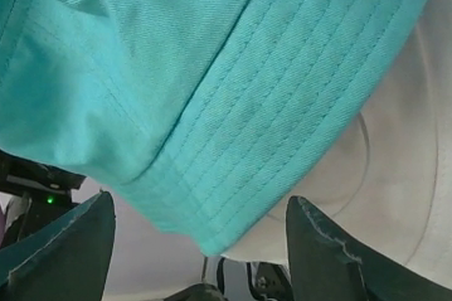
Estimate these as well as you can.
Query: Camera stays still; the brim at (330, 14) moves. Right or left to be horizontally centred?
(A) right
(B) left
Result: (B) left
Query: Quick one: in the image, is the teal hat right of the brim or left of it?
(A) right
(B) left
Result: (B) left
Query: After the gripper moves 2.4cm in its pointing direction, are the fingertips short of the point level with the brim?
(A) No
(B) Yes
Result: (B) Yes
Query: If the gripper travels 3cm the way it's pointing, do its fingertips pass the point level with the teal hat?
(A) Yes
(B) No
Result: (B) No
